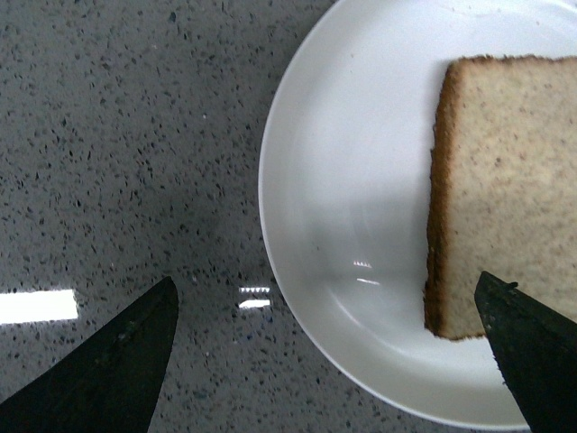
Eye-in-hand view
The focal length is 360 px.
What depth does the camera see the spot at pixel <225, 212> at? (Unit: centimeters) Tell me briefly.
Roughly 14.9 cm.
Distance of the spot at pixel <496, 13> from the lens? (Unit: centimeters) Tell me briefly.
14.1 cm or so.
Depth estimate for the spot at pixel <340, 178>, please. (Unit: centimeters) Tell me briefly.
Estimated at 14.5 cm.
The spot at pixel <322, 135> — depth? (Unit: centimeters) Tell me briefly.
Somewhere near 14.3 cm.
